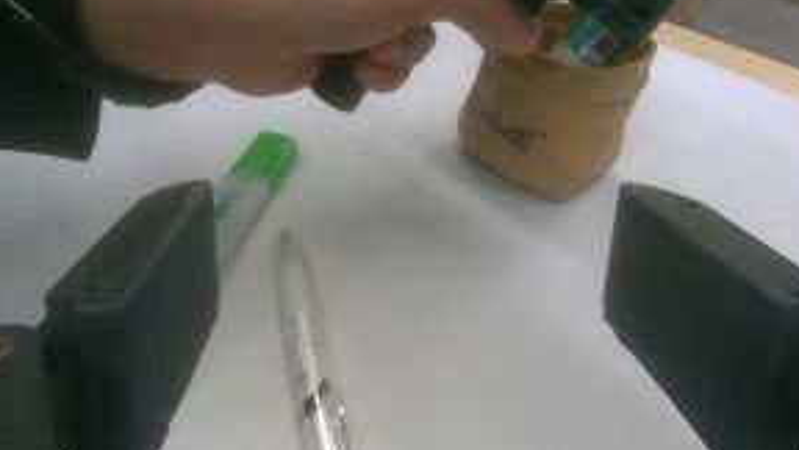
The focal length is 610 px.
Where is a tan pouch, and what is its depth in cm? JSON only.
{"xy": [547, 109], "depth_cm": 28.1}
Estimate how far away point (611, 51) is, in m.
0.259
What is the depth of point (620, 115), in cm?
28.4
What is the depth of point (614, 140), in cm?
29.6
